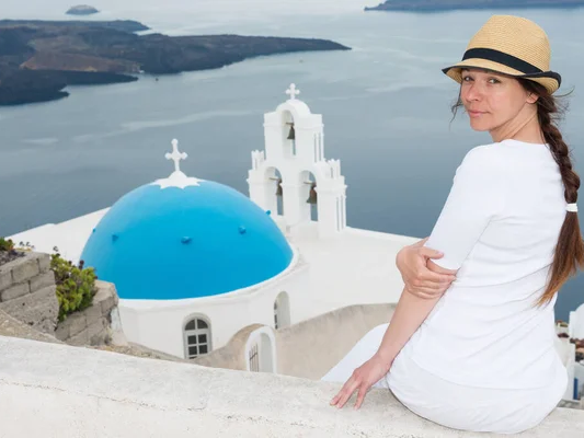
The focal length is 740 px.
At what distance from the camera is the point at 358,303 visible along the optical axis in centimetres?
1515

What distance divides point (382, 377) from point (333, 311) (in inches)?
470

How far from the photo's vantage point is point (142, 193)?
13842 mm

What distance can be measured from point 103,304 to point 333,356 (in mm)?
6441

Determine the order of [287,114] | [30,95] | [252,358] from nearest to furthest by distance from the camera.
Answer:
[252,358] < [287,114] < [30,95]

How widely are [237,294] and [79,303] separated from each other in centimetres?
493

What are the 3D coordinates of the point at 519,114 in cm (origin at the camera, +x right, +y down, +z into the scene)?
(82, -38, 264)

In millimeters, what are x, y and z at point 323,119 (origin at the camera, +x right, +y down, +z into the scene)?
(2740, -8547, 63590)

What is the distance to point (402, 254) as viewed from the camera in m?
2.66

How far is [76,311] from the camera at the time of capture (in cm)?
831

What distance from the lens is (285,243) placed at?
47.9 ft

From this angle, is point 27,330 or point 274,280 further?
point 274,280

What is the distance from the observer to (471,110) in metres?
2.70

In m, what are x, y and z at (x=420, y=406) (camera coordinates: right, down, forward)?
(0.44, 0.65, 2.53)

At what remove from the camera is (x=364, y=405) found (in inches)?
103

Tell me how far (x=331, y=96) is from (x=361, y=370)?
74.7m

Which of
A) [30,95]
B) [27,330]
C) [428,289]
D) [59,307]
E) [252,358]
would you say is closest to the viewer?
[428,289]

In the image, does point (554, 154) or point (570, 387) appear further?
point (570, 387)

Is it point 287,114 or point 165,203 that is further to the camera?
point 287,114

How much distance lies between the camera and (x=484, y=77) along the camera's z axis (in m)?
2.64

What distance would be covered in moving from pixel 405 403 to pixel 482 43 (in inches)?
51.6

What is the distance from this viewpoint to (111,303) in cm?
887

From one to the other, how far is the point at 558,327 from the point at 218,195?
31.2 feet
